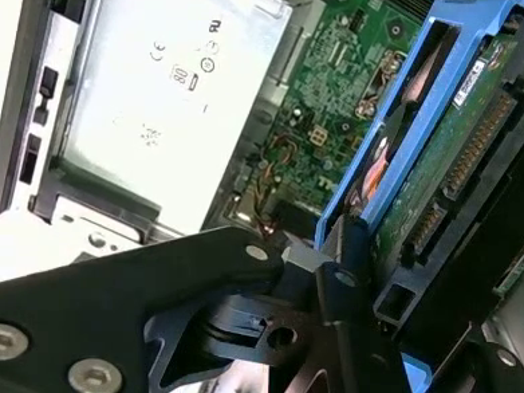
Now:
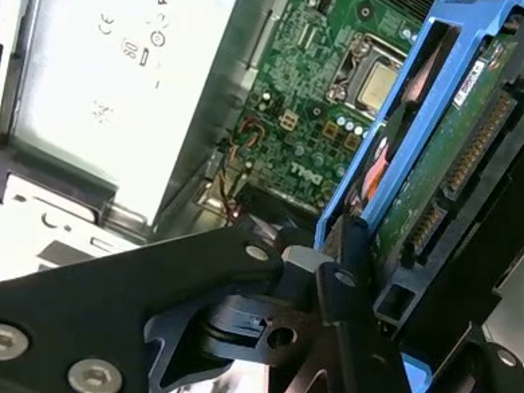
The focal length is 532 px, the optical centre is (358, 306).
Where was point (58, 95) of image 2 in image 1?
[107, 119]
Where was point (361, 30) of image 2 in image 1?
[391, 47]
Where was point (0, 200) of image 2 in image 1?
[48, 220]
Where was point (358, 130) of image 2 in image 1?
hidden
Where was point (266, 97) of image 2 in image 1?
[296, 113]
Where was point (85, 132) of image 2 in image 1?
[132, 154]
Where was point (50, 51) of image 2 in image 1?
[101, 77]
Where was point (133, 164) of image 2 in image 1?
[178, 185]
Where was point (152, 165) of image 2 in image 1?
[196, 186]
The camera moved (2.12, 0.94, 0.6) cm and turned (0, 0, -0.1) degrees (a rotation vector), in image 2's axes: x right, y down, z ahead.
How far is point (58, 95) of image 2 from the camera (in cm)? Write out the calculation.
In image 1: (107, 119)
Lens distortion: small
With the camera's turn undone = (107, 119) rotated by (0, 0, 0.1) degrees = (107, 119)
Parallax in x = 107 - 58 = 49 px
Pixels from centre = 107 - 358 = -251 px
Depth = (focal length * move right - pixels from centre * move ahead) / parallax = (532 * 2.12 - (-251) * 0.6) / 49 = (1127.84 - (-150.6)) / 49 = 1278.44 / 49 = 26.1 cm
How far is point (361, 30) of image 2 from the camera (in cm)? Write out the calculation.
In image 1: (391, 47)
Lens distortion: small
With the camera's turn undone = (391, 47) rotated by (0, 0, 0.1) degrees = (391, 47)
Parallax in x = 391 - 361 = 30 px
Pixels from centre = 391 - 358 = 33 px
Depth = (focal length * move right - pixels from centre * move ahead) / parallax = (532 * 2.12 - 33 * 0.6) / 30 = (1127.84 - 19.8) / 30 = 1108.04 / 30 = 36.9 cm
